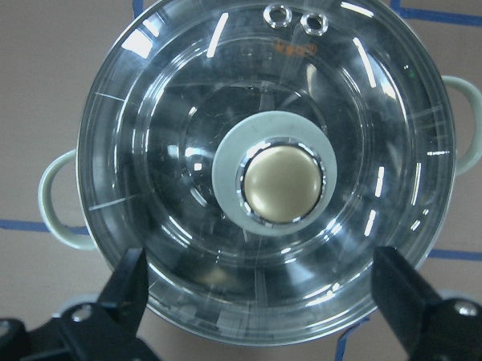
Operator: Looking across the image horizontally, which side of the brass knob are the gripper fingers on?
Robot: Left
Operator: Is the lid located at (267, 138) beyond a 10 centimetres straight-line reach from the fingertips of the gripper? Write 1 for yes and 0 for no.
Robot: 0
